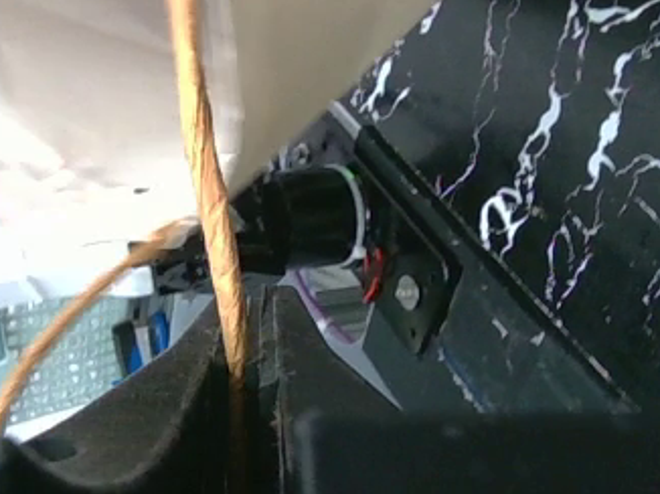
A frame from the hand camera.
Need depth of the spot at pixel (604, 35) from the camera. 32.2 cm.
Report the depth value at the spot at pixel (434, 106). 42.8 cm.
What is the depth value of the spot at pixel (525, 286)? 37.9 cm.
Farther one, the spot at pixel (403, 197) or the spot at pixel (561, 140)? The spot at pixel (403, 197).
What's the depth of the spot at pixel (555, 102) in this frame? 34.9 cm.
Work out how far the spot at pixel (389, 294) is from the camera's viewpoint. 48.2 cm.
